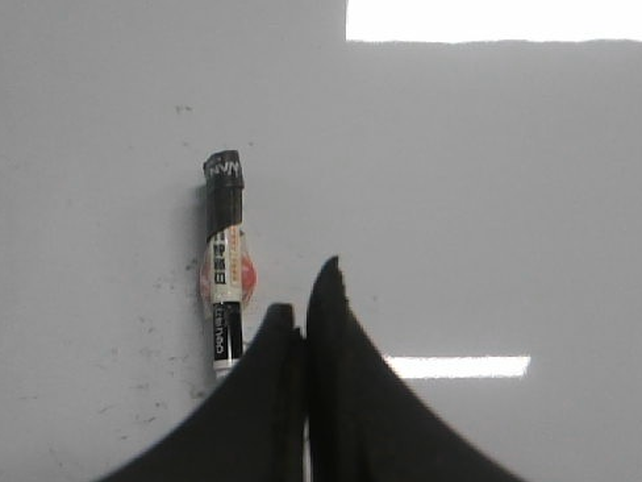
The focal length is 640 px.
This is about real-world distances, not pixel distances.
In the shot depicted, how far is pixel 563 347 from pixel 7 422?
0.293m

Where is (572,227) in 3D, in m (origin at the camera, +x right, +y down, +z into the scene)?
(0.145, -0.008, 0.375)

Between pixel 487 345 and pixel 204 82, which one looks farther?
pixel 204 82

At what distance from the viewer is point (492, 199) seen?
376 mm

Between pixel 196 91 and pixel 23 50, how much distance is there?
105mm

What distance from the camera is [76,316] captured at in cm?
34.5

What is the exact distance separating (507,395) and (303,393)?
0.266 meters

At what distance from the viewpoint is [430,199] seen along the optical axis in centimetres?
37.4

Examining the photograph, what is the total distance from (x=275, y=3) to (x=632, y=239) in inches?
10.00

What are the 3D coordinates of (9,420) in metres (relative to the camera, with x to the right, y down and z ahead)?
(-0.156, 0.090, 0.330)

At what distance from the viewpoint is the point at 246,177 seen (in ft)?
1.213

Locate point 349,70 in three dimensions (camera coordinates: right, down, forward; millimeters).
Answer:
(17, -104, 388)

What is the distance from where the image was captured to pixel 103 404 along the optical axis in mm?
335

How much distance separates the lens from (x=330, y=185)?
0.372m

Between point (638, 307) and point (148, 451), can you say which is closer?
point (148, 451)

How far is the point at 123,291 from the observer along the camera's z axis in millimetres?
349

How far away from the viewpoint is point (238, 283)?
0.332 metres

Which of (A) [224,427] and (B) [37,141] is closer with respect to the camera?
(A) [224,427]

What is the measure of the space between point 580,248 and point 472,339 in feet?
0.274

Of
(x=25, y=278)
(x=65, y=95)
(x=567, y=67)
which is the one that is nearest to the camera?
(x=25, y=278)

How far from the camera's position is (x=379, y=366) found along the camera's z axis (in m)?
0.097

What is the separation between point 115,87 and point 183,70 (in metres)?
0.041

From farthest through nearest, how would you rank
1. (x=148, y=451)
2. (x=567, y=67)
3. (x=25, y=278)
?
(x=567, y=67)
(x=25, y=278)
(x=148, y=451)
